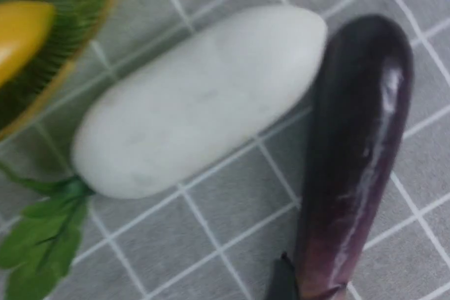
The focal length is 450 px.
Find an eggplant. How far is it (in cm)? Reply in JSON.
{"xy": [355, 143], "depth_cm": 19.8}
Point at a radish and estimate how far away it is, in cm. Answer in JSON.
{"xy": [200, 98], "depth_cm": 19.4}
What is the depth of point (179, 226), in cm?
24.5
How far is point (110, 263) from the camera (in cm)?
25.0
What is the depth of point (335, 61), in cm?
20.4
